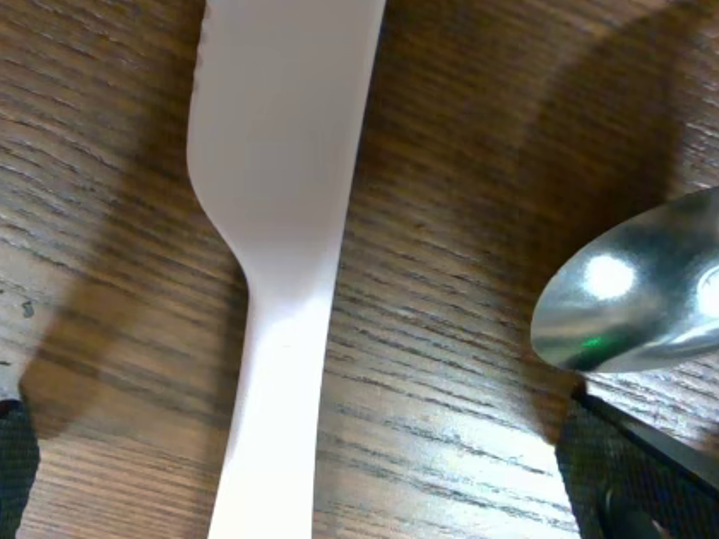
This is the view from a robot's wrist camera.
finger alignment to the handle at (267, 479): 5 mm left; 14 mm down
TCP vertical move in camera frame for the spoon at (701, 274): up
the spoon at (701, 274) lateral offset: 51 mm right
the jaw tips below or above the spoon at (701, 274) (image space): below
